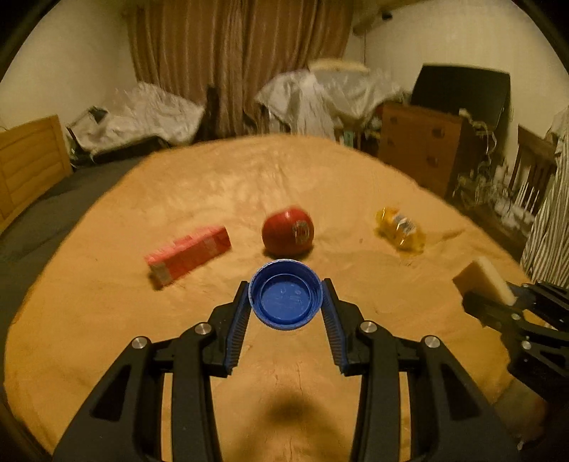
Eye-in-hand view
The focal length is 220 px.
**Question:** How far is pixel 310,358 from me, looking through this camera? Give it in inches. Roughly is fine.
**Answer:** 8

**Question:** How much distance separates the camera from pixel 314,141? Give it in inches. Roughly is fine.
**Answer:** 43

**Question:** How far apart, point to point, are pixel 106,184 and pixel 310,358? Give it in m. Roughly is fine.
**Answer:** 0.99

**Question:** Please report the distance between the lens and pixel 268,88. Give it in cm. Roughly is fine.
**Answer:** 185

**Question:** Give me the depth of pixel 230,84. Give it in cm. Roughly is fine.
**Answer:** 182

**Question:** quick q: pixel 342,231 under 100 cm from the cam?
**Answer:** Yep

